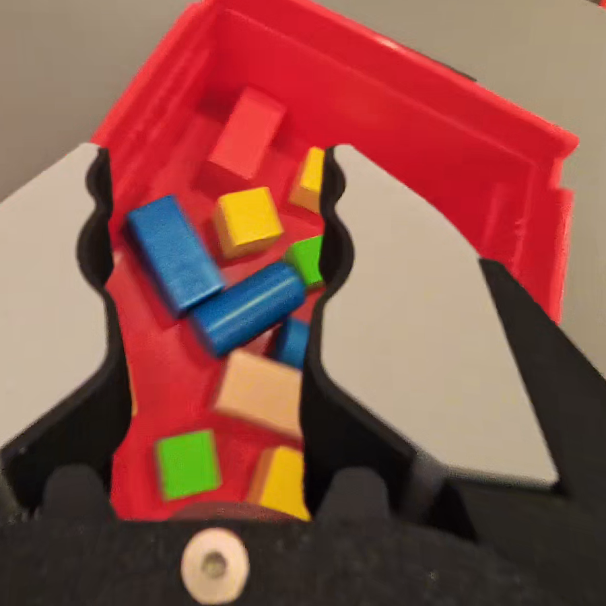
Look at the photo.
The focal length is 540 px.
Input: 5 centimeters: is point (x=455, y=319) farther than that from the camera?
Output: Yes
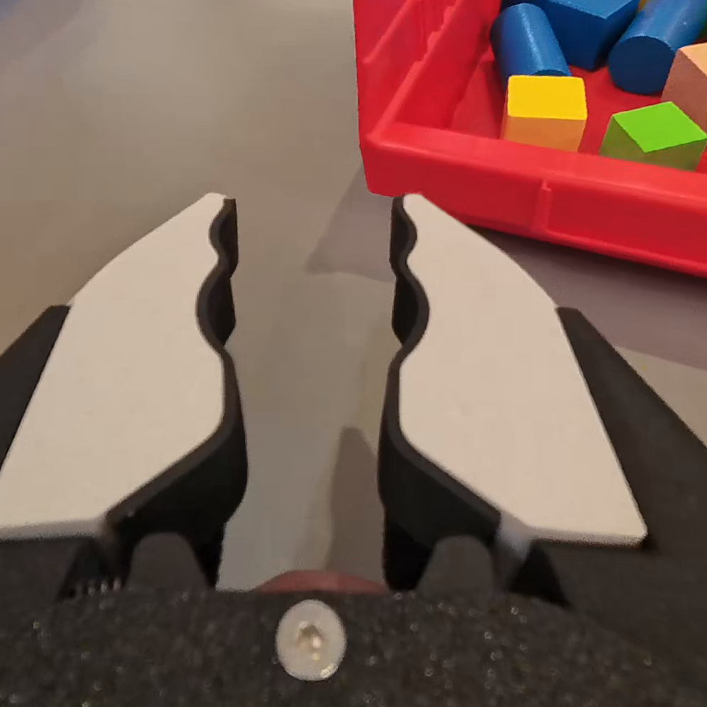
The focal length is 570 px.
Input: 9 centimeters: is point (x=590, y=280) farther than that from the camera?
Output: Yes
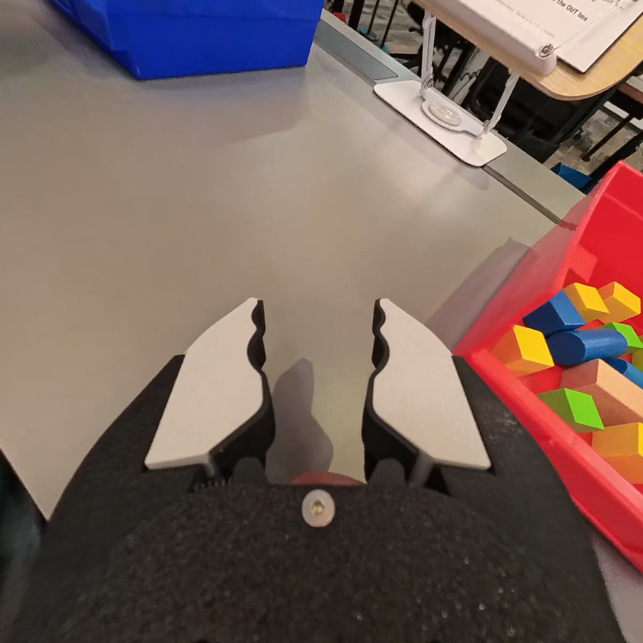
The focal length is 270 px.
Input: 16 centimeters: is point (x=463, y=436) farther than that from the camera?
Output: No
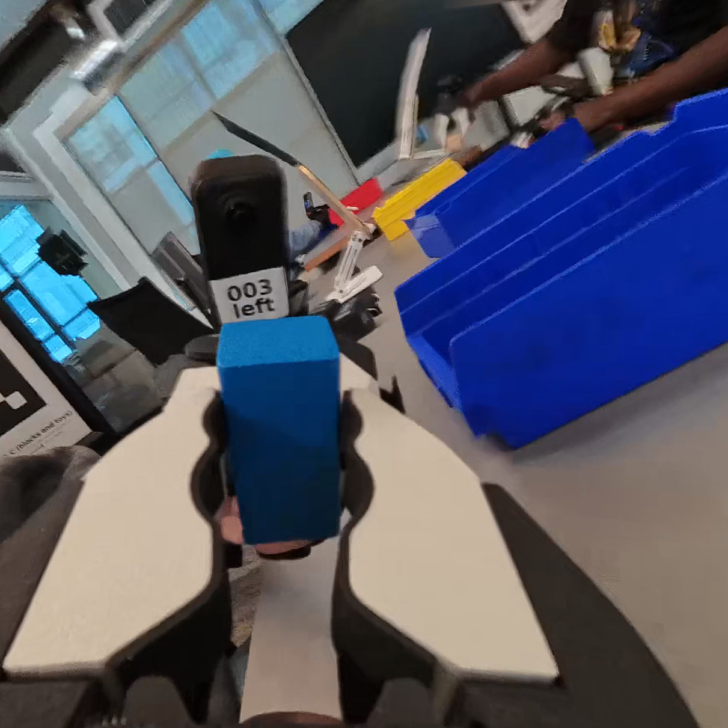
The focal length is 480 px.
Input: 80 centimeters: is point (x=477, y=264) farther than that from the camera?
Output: No
